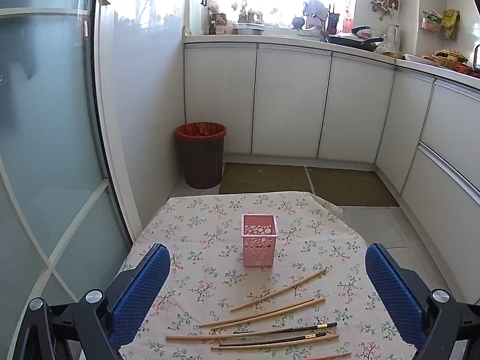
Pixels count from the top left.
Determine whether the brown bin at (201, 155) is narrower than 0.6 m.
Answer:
yes
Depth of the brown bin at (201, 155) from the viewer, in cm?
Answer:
114.0
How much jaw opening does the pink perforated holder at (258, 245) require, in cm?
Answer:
7.0
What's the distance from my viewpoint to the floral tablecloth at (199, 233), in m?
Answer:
0.609
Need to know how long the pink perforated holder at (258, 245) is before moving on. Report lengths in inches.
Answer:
4.8
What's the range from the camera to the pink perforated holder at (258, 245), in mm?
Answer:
498
